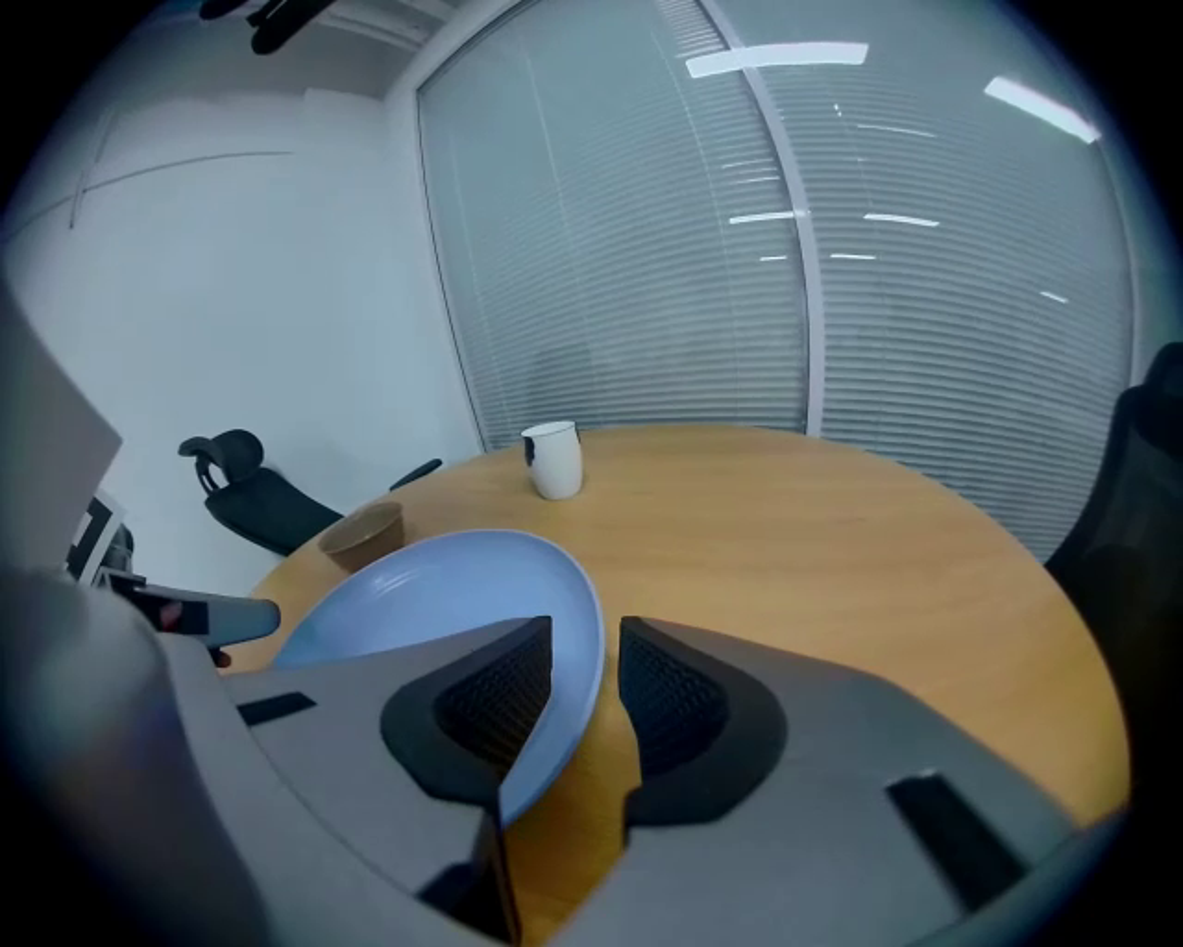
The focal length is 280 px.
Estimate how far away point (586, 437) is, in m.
0.656
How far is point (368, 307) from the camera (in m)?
0.821
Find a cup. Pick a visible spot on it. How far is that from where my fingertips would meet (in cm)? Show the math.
Where the fingertips would meet: at (572, 606), depth ≈ 10.7 cm
Cup: at (551, 444), depth ≈ 33.3 cm
Forward = object depth − fingertip depth = 33.3 − 10.7 = 22.6 cm
Right of the fingertips ≈ -4.0 cm
Down from the fingertips ≈ -9.0 cm
Total distance = √(forward² + right² + down²) = √(22.6² + (-4.0)² + (-9.0)²) = 24.7 cm
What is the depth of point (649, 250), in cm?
54.3
